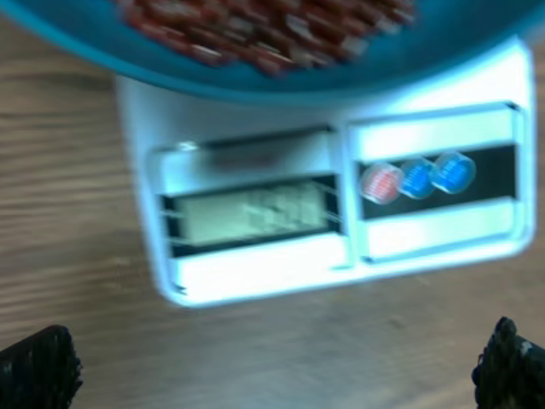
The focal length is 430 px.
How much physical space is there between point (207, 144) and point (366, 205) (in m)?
0.064

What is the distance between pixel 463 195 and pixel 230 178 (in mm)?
92

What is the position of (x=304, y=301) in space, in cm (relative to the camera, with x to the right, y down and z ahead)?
(1.4, 4.2, 18.4)

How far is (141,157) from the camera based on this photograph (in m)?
0.155

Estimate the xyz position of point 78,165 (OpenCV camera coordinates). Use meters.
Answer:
(-0.077, -0.016, 0.173)

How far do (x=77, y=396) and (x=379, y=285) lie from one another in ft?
0.444

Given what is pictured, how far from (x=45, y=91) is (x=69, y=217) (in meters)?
0.050

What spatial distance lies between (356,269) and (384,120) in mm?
59

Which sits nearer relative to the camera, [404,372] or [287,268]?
[287,268]

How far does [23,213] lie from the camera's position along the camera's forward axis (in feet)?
0.567

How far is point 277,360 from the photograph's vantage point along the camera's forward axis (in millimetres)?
185

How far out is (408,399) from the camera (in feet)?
0.628

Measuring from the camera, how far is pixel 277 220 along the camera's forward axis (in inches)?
6.44

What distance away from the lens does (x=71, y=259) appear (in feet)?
0.577

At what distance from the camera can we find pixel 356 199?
0.165m

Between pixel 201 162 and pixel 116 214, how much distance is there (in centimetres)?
4.6

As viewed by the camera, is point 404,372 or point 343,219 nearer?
point 343,219

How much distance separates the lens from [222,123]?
0.507 feet

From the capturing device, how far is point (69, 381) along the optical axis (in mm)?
96

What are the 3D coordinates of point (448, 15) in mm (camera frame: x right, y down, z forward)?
(53, -58, 127)
